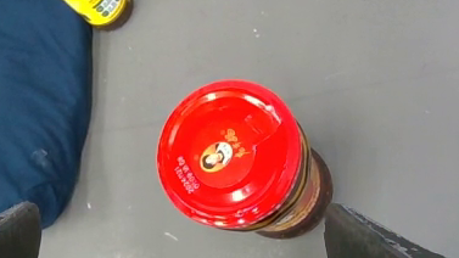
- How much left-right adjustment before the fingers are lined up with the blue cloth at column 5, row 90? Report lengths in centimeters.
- Estimate: 15.1 cm left.
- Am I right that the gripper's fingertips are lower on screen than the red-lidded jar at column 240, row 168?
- Yes.
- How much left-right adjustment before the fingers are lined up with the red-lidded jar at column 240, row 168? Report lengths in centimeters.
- Estimate: 2.4 cm right.
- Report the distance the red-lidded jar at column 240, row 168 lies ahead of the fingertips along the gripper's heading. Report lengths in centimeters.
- 4.3 cm from the fingertips.
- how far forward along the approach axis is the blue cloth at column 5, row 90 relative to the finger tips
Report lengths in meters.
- Around 0.210 m to go.
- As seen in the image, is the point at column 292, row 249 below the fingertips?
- Yes.
